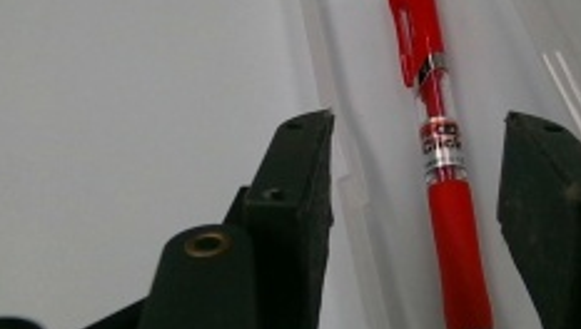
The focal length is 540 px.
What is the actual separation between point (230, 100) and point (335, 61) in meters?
0.039

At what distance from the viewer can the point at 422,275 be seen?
0.149 metres

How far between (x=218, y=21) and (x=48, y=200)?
0.287ft

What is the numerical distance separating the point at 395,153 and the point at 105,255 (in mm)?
97

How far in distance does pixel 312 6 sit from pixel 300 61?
0.025 meters

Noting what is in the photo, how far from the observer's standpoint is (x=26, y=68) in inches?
9.13

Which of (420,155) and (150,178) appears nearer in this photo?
(420,155)

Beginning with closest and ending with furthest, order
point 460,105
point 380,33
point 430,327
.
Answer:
point 430,327
point 460,105
point 380,33

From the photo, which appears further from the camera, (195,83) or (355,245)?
(195,83)

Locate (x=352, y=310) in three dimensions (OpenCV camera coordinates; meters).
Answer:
(0.018, 0.040, 0.151)

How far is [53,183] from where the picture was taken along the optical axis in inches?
7.96

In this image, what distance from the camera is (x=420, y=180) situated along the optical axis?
0.160m

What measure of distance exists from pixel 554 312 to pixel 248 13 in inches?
6.45

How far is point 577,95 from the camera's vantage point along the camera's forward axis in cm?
15.4

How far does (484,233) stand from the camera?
0.148m

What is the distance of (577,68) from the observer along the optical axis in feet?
0.517

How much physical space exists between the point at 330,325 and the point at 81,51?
5.92 inches

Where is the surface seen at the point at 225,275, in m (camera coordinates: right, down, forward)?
(-0.007, 0.013, 0.065)

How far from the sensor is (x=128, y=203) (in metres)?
0.189

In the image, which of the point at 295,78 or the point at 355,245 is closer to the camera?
the point at 355,245

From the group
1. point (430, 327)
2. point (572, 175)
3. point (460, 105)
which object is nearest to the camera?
point (572, 175)

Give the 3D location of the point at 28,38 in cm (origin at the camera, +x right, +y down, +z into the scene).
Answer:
(-10.9, -5.4, 24.0)

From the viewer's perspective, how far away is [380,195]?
162mm
